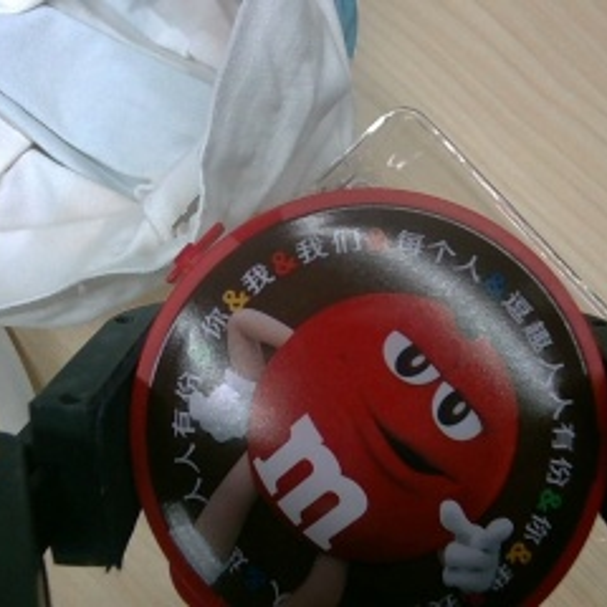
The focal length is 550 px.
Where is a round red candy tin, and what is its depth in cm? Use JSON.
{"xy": [373, 398], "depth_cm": 6.9}
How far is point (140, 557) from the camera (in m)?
0.251
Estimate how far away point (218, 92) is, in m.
0.147
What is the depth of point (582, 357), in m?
0.070
